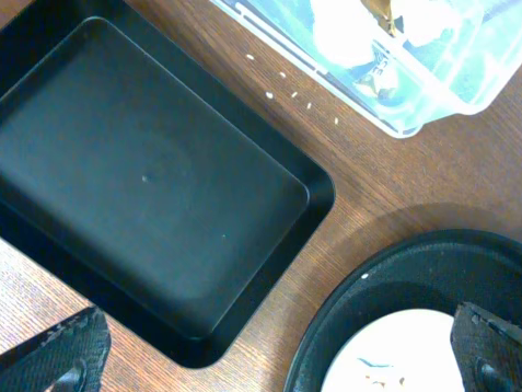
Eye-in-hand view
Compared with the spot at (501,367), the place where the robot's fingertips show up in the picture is higher.
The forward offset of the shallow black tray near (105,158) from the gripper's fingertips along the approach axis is 21 centimetres.
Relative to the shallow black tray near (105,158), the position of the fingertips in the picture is lower.
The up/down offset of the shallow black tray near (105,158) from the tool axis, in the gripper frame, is 3 centimetres down.
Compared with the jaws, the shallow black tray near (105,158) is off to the left.
